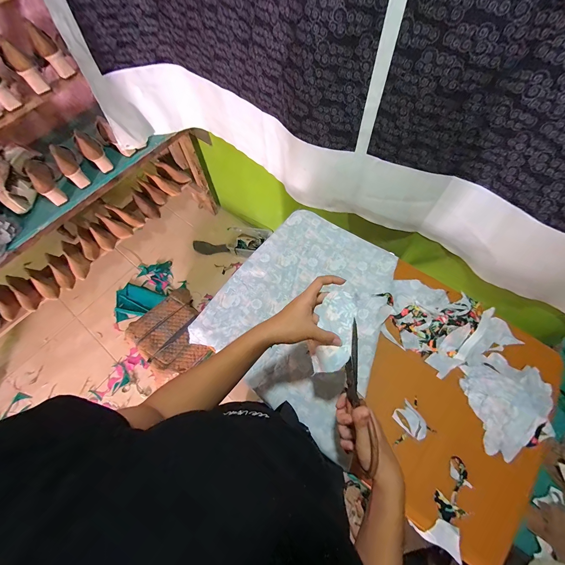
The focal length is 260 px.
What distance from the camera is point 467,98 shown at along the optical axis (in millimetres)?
498

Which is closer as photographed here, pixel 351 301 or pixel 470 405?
pixel 351 301

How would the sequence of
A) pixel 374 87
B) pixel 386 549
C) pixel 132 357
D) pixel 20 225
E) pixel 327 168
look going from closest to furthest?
pixel 386 549, pixel 374 87, pixel 327 168, pixel 20 225, pixel 132 357

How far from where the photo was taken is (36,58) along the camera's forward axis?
88.2 cm

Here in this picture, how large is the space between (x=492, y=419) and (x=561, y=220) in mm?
438

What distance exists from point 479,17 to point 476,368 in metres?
0.635

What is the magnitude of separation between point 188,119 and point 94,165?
42.2 centimetres

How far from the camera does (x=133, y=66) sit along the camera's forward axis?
0.956 m

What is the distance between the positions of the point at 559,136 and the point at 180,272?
1555 millimetres

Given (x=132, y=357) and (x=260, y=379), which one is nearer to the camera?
(x=260, y=379)

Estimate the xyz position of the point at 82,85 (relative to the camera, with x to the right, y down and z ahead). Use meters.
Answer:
(-0.867, -0.855, 1.145)

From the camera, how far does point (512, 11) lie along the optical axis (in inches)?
15.16

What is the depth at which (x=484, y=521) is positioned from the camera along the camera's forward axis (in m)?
0.475

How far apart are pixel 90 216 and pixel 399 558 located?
2052 mm

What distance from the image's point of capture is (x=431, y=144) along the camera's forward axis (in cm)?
59.6

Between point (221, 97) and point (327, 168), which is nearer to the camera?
point (327, 168)

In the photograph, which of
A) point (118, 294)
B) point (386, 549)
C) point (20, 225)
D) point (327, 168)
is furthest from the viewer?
point (118, 294)

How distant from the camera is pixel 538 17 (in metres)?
0.383

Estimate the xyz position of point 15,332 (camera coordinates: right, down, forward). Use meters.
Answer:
(-1.484, 0.275, 1.465)

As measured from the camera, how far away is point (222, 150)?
1379mm

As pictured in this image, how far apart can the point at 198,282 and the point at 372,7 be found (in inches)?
51.43

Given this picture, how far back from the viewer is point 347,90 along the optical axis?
0.582 metres

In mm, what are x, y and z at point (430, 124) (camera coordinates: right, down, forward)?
(314, -336, 559)
